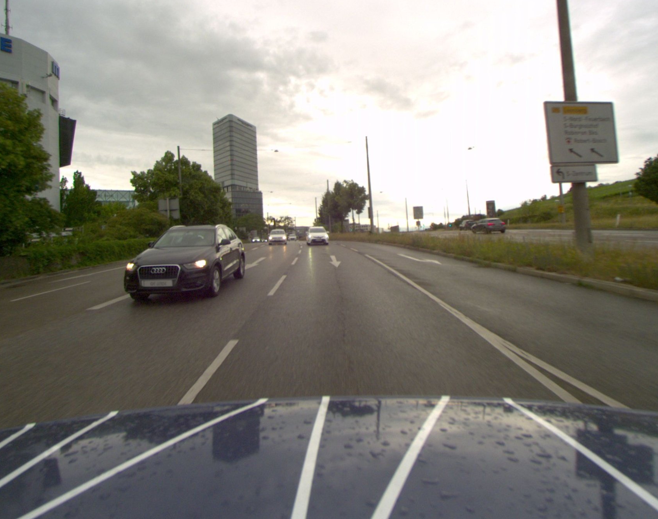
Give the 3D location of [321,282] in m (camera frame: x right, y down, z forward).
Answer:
(-0.23, 0.62, 10.10)

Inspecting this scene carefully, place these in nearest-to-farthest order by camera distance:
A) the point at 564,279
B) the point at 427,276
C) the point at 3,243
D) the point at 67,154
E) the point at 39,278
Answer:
the point at 564,279 < the point at 427,276 < the point at 39,278 < the point at 3,243 < the point at 67,154

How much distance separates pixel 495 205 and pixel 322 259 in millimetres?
51635

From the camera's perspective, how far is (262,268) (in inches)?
526

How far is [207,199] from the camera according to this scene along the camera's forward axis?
40.3 metres

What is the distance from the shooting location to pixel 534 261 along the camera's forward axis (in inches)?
376

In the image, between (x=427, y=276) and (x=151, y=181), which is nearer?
(x=427, y=276)

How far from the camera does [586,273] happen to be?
8588mm

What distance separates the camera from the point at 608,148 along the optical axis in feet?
32.2

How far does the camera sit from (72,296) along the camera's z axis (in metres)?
9.59

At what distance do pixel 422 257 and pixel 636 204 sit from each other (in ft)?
237

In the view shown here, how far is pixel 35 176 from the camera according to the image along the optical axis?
41.8ft

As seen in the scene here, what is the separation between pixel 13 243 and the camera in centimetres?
1557

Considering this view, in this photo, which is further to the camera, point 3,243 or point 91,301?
point 3,243

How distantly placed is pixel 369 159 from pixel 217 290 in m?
35.3

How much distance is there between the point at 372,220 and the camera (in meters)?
40.7

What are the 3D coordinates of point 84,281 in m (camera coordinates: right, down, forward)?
(-8.77, 0.74, 12.82)

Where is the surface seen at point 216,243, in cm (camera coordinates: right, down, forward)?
(-270, -41, 844)

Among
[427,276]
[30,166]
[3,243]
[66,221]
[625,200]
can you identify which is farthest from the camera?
[625,200]

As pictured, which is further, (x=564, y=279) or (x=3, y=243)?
(x=3, y=243)

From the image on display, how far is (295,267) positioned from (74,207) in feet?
218

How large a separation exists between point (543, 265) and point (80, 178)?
75288mm

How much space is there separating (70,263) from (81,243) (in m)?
1.91
